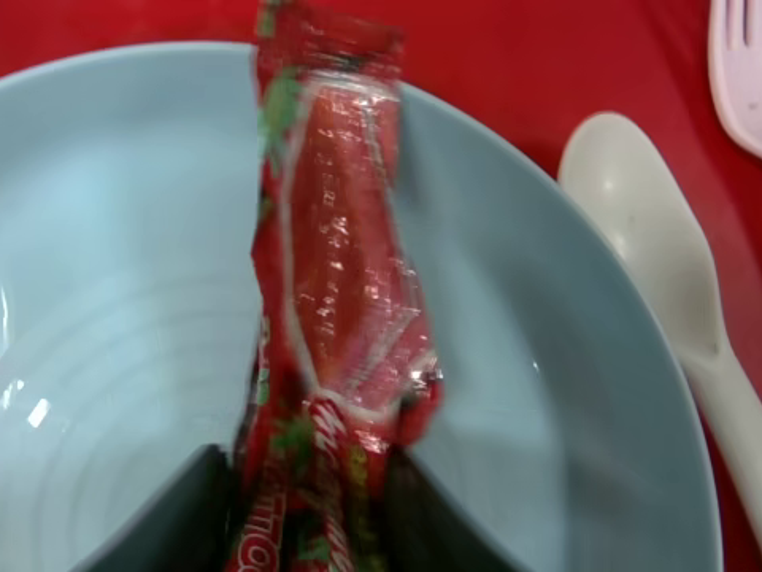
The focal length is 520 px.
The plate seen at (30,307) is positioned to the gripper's left.
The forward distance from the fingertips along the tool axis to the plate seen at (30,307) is 1.1 inches.
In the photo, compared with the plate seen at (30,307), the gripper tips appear lower.
